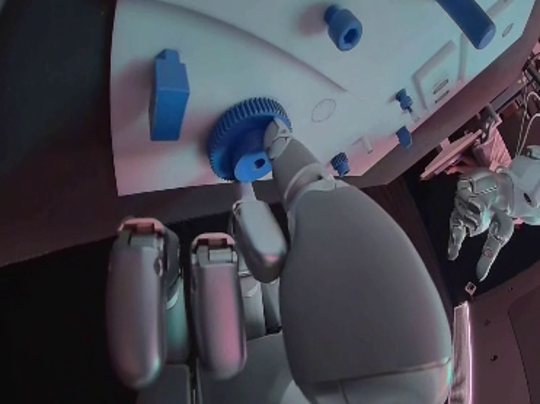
A string stretched from the blue gear to the blue block would measure 6 cm.
The true length of the blue block, not its pixel size, is 3 cm.
